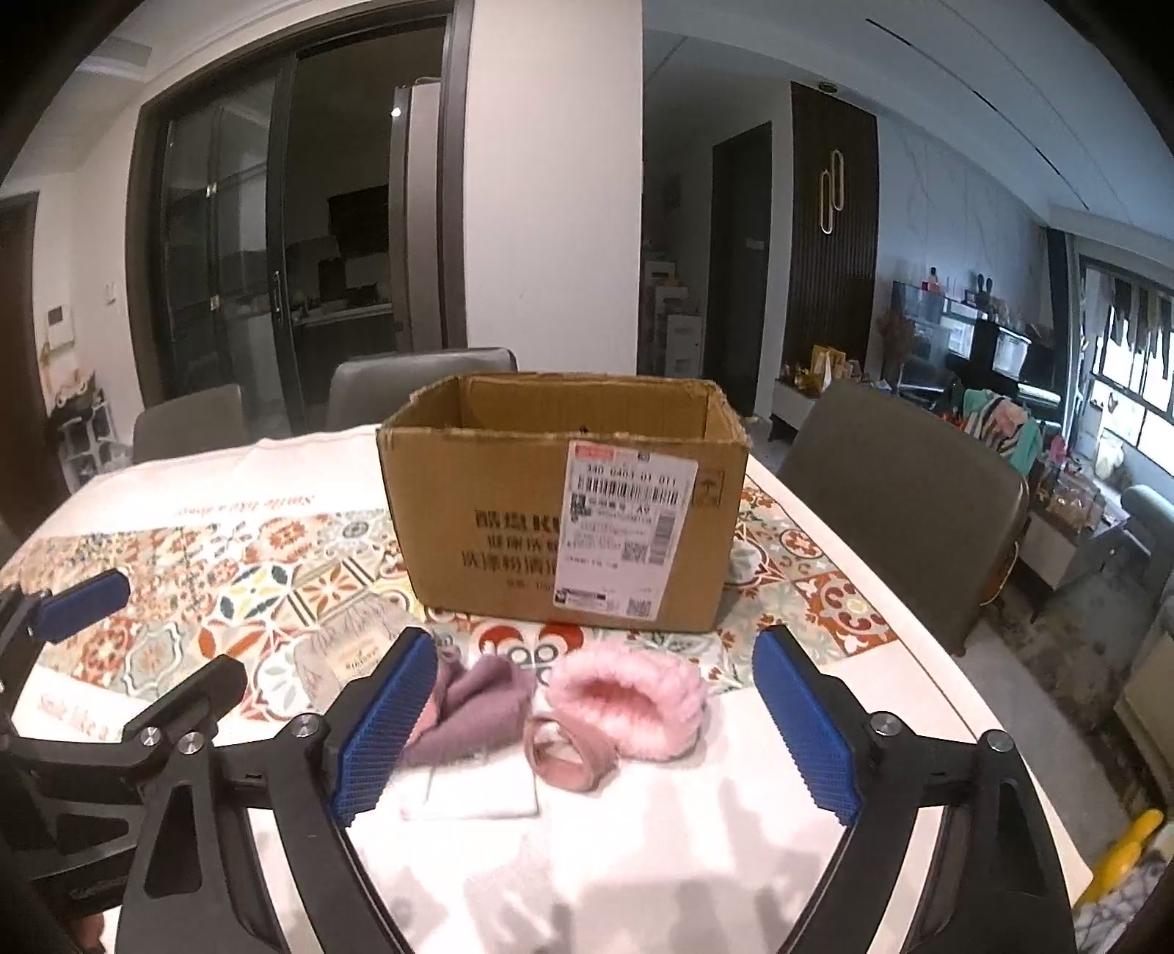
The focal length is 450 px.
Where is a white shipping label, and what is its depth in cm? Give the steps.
Pixel: (624, 528)
Edges: (560, 522), (678, 542)
Size in pixels = √((678 - 560)² + (542 - 522)²) = 120 px
Physical size ≈ 7.5 cm
Distance = focal length × physical size / size in pixels = 450 × 7.5 / 120 = 28.1 cm
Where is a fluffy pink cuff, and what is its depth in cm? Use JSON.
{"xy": [632, 698], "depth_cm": 24.6}
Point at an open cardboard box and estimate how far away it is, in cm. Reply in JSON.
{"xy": [485, 528], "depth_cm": 28.9}
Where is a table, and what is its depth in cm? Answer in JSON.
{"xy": [661, 881], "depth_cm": 16.6}
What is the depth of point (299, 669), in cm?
24.5
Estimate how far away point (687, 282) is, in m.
3.549
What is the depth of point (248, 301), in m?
1.317
